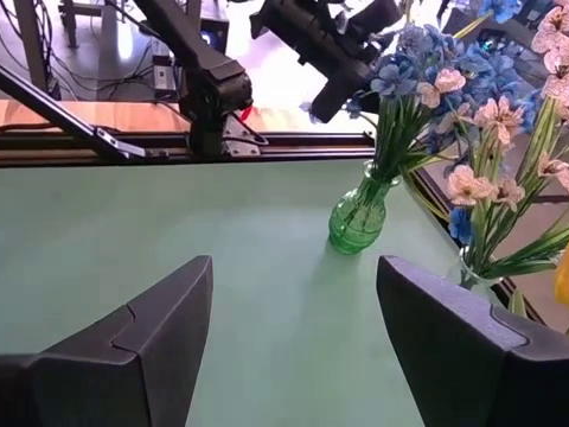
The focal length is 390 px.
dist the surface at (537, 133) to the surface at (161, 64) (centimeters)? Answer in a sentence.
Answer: The 3D distance between the surface at (537, 133) and the surface at (161, 64) comes to 194.2 centimetres.
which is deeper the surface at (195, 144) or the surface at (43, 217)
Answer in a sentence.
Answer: Of the two, the surface at (195, 144) and the surface at (43, 217), the farther is the surface at (195, 144).
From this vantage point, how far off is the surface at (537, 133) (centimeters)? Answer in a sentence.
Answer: The surface at (537, 133) appears at a camera distance of 29.7 centimetres.
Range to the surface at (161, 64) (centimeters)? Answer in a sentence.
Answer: From where the picture was taken, the surface at (161, 64) is about 191.7 centimetres away.
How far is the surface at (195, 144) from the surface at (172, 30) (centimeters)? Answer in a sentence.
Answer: The distance of the surface at (195, 144) from the surface at (172, 30) is about 16.5 centimetres.
